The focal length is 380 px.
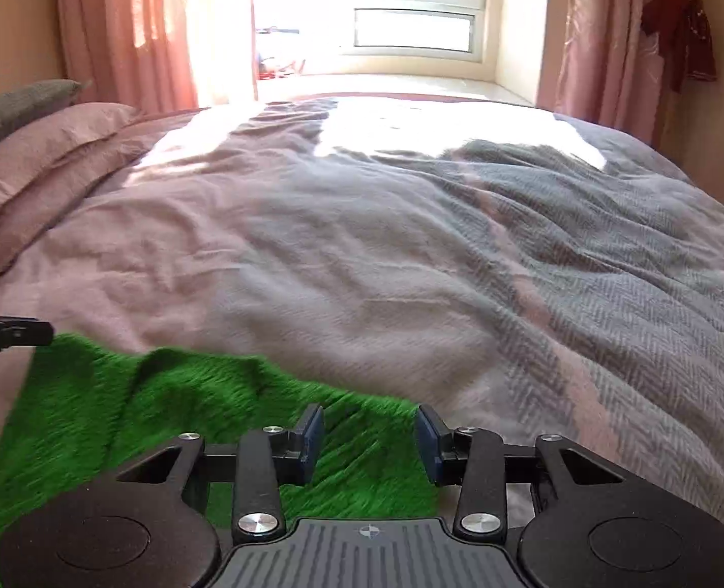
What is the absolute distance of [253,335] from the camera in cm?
27.9

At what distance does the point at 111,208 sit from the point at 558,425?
0.63 metres

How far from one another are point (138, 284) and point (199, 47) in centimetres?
136.4

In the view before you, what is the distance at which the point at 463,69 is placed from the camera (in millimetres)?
1897

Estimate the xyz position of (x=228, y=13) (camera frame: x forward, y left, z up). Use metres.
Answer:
(1.105, 0.515, 1.095)

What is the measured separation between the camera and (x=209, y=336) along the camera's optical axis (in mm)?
281

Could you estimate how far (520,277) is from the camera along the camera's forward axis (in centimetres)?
33.1

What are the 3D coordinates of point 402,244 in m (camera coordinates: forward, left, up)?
(0.363, -0.039, 0.048)

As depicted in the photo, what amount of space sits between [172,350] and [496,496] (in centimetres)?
26.4

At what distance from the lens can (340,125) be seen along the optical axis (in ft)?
2.26

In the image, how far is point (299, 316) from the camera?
29.0cm

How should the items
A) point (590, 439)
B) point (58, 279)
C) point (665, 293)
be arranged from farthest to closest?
1. point (58, 279)
2. point (665, 293)
3. point (590, 439)

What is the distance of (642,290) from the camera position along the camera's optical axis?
1.002 feet

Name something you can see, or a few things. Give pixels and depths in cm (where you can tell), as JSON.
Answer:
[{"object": "sunlit window", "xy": [416, 22]}, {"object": "grey herringbone blanket", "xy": [624, 286], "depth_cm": 31.1}, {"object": "sweater", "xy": [177, 419], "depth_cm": 21.9}]

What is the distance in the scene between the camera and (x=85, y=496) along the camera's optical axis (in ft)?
0.17

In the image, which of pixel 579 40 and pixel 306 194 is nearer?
pixel 306 194

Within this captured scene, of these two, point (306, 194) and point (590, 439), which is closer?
point (590, 439)

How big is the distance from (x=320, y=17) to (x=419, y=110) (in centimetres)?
152.0
